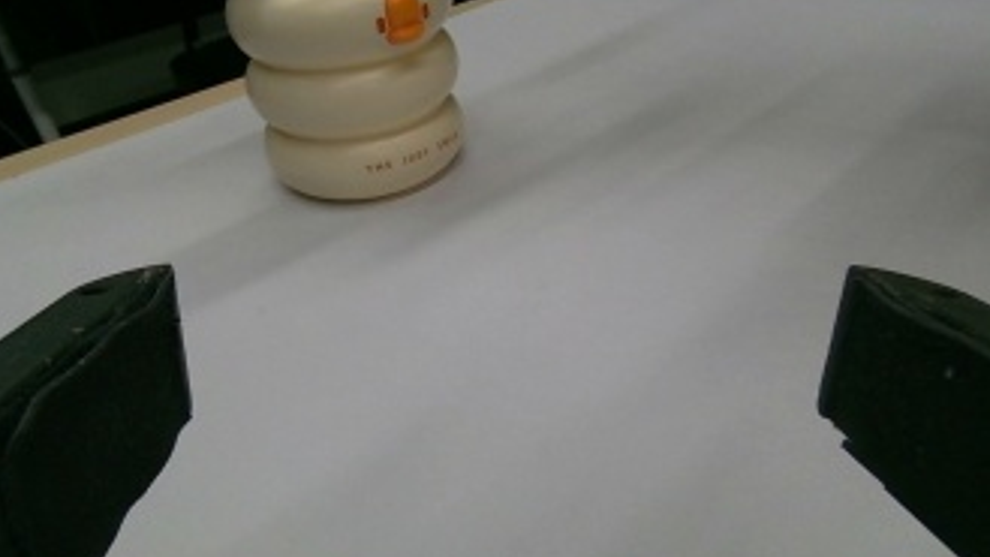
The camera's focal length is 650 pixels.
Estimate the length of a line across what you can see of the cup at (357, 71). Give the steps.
True span ≈ 9.7 cm
Opposite edges: (247, 90), (455, 55)
Span in pixels = √((455 - 247)² + (90 - 55)²) = 211 px
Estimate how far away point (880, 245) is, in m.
0.26
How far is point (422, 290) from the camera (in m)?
0.26
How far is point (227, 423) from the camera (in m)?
0.21
